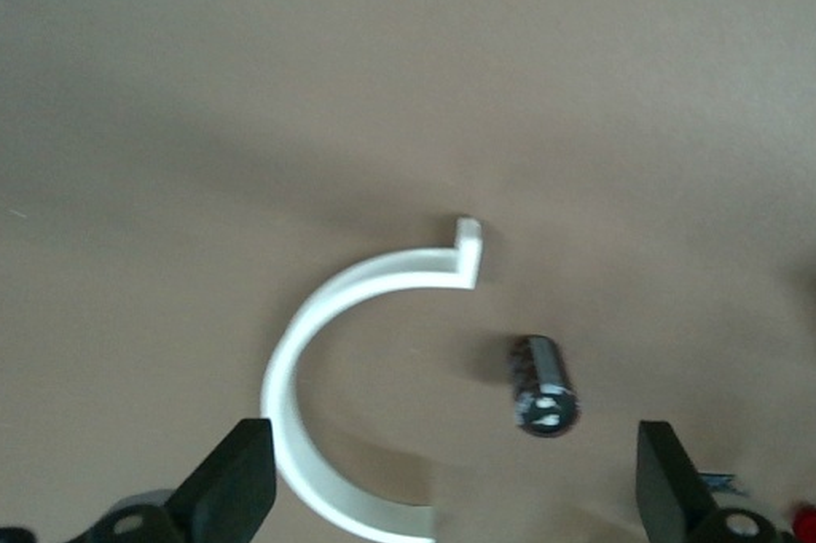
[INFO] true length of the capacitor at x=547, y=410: 4.9 cm
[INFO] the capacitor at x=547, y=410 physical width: 2.6 cm
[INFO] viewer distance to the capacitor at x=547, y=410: 27.7 cm
